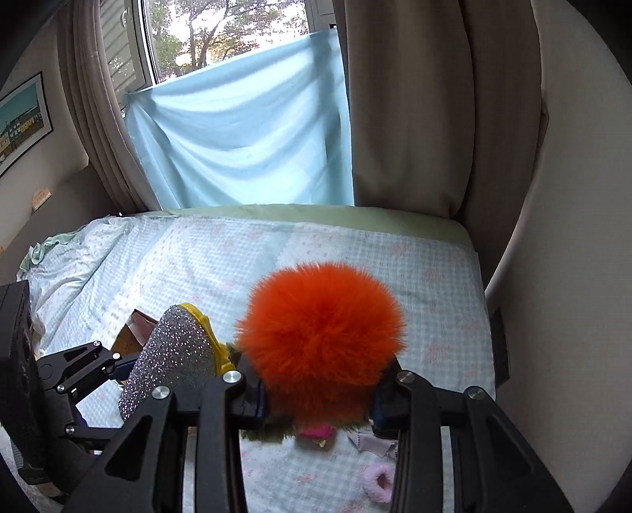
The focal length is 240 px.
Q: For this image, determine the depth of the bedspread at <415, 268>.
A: I'd say 56.6 centimetres.
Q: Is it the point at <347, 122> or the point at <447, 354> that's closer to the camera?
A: The point at <447, 354>, it seems.
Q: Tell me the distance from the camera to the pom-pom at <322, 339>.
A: 7.4 centimetres.
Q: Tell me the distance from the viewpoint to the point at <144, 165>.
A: Looks like 104.3 centimetres.
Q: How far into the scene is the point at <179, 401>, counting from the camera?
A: Close to 6.4 centimetres.
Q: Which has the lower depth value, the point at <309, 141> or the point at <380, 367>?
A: It's the point at <380, 367>.
